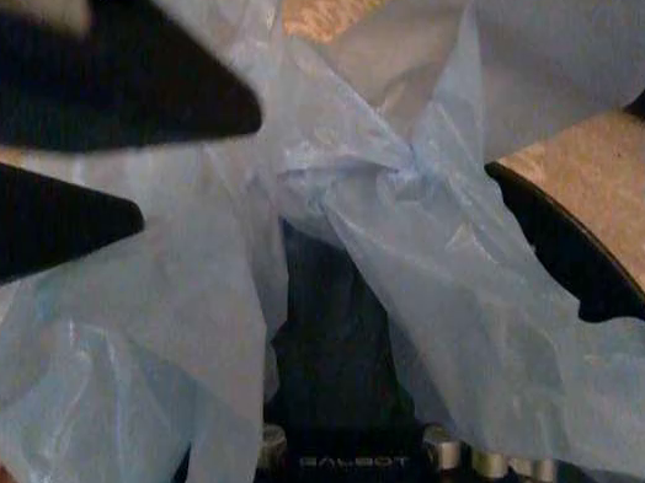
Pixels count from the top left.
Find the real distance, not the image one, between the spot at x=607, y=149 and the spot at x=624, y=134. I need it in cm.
6.3cm.
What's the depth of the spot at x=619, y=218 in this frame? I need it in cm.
61.0cm.
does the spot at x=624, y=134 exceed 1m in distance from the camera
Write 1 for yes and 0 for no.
0
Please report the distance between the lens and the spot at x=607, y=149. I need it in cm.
67.9cm.
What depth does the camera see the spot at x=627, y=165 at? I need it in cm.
67.0cm.
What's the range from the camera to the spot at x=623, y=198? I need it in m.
0.631m.
